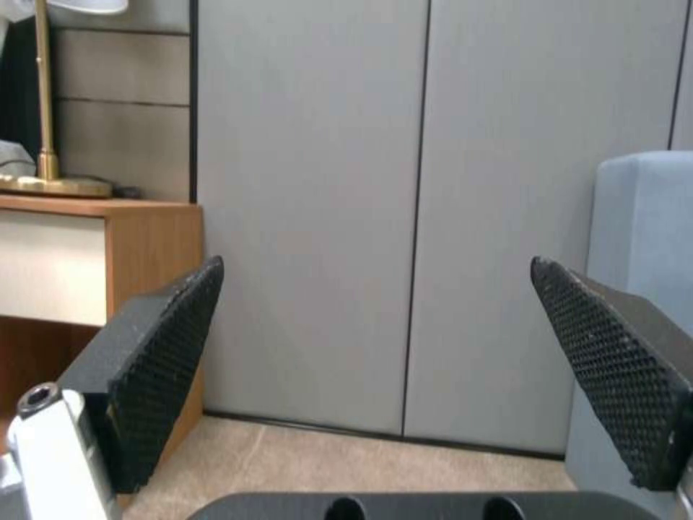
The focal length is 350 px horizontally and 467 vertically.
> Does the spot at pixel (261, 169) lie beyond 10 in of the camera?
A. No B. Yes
B.
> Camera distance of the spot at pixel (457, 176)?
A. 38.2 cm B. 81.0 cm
B.
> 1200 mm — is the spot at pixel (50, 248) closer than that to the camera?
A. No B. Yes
B.
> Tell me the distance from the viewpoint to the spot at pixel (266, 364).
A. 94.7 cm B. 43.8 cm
A.
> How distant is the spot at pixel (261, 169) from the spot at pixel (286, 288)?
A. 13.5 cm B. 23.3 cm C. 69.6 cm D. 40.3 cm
B.
